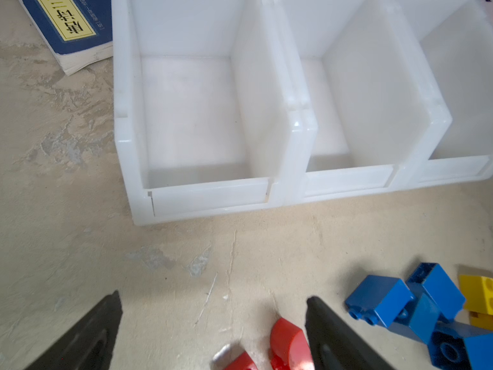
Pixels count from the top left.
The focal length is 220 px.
For a viewer looking at a mirror reflection of this photo, which item sits on the right-hand side, the blue lego located at (381, 296) or the blue book? the blue book
In a horizontally flipped copy of this image, which side of the blue lego located at (381, 296) would the blue book be on, right or left? right
